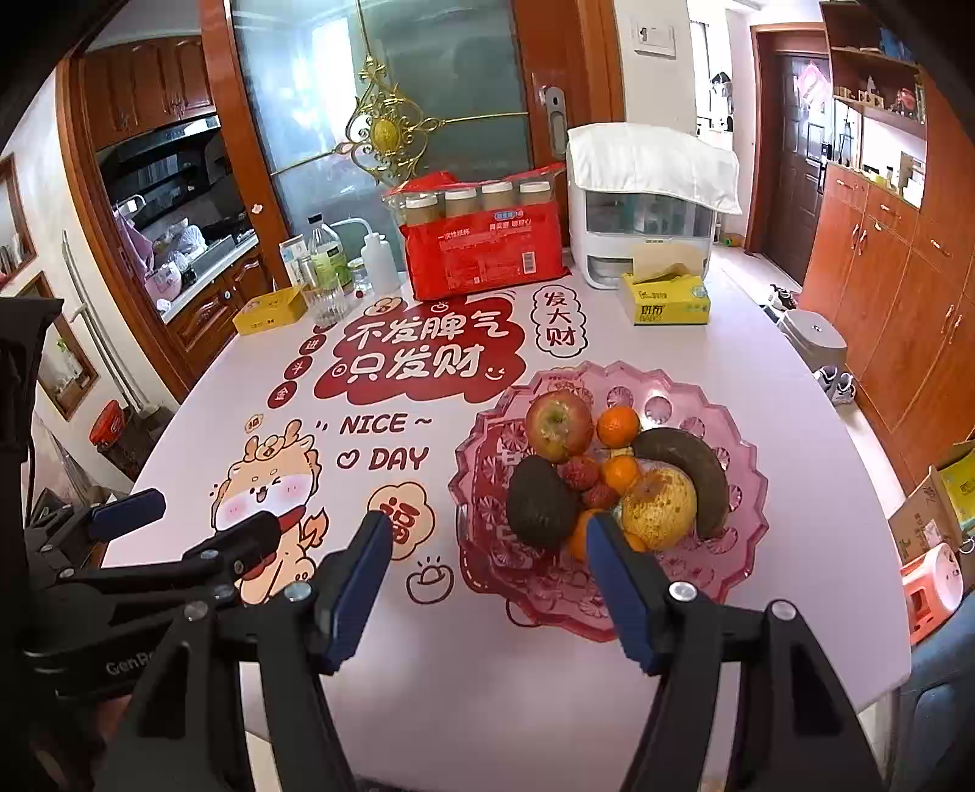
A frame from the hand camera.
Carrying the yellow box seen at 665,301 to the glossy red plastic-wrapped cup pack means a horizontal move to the left in the frame.
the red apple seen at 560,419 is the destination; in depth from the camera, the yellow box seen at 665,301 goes closer
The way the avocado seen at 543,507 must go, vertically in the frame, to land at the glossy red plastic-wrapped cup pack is up.
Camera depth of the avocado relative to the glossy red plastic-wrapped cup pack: closer.
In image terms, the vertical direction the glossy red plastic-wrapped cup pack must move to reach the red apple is down.
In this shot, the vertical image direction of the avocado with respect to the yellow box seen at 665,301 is down.
